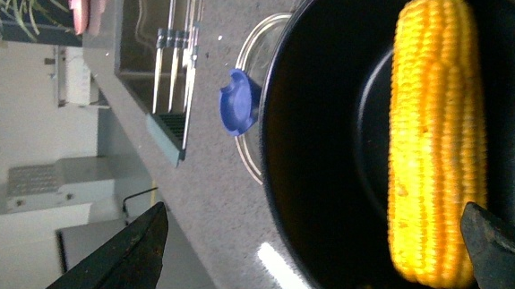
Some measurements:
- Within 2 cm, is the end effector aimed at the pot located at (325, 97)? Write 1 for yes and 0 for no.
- 0
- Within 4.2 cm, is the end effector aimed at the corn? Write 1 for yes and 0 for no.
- 0
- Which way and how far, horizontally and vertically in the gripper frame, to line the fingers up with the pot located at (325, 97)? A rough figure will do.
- right: 2 cm, then down: 3 cm
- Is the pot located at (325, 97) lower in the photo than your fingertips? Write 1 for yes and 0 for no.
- 0
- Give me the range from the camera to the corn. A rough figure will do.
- 17 cm
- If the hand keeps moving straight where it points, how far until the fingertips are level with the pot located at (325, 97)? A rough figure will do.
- 14 cm
